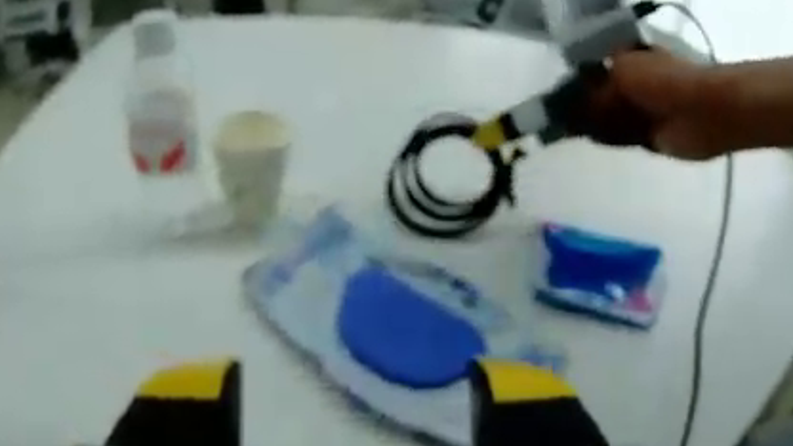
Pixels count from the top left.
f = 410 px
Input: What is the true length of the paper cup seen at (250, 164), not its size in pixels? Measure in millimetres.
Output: It comes to about 96 millimetres.
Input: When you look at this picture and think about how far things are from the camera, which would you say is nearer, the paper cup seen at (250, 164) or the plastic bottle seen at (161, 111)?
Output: The plastic bottle sits closer.
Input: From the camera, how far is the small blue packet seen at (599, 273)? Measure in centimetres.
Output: Its depth is about 30.5 centimetres.
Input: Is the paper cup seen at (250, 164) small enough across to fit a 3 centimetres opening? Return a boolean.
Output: False
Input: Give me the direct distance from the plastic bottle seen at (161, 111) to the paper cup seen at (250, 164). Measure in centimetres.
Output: About 7.7 centimetres.
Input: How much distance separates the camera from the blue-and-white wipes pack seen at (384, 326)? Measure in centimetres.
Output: The blue-and-white wipes pack seen at (384, 326) sits about 25.5 centimetres away.
